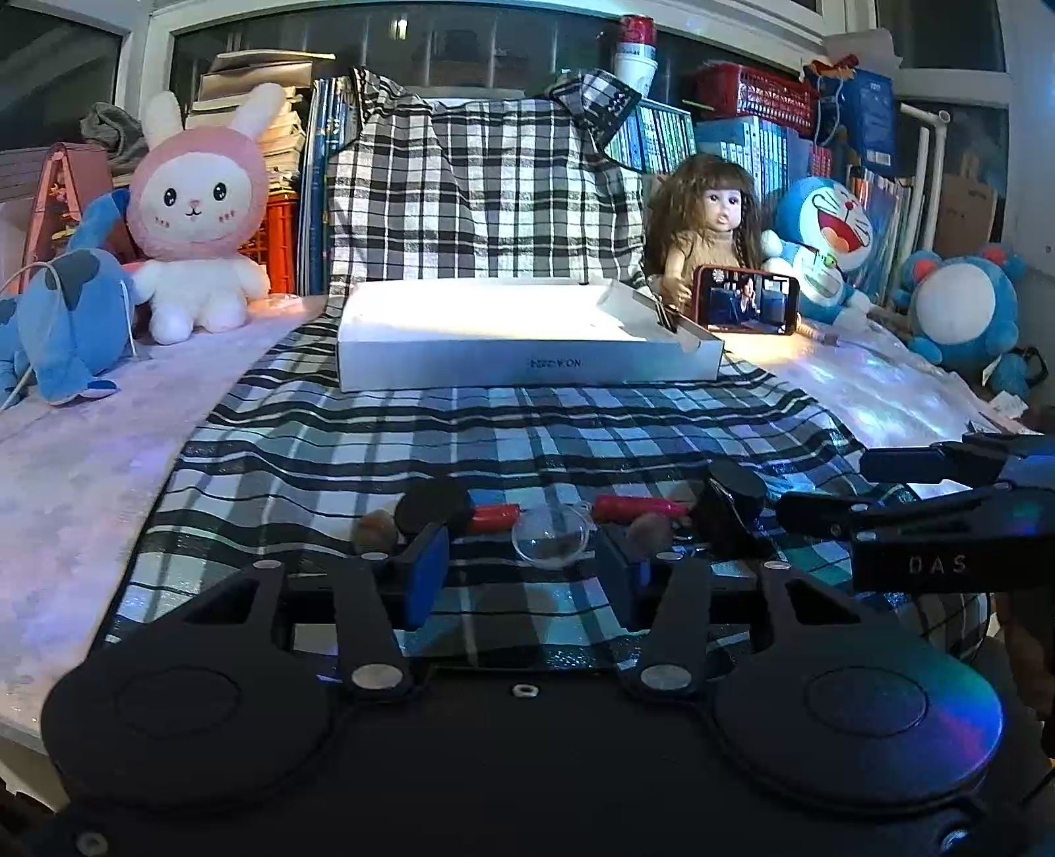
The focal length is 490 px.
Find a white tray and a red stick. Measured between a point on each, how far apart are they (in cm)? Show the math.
White tray: at (527, 366), depth ≈ 34.1 cm
Red stick: at (492, 518), depth ≈ 20.5 cm
Difference in the image plane ≈ 7.9 cm
Depth difference = 34.1 − 20.5 = 13.6 cm
Distance = √(difference in the image plane² + depth difference²) = √(7.9² + 13.6²) = 15.7 cm
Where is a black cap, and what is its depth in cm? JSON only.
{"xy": [733, 492], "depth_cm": 20.8}
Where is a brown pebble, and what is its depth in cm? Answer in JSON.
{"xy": [373, 529], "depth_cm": 18.5}
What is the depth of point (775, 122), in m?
0.64
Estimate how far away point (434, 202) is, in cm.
53.3
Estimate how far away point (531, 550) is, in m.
0.20
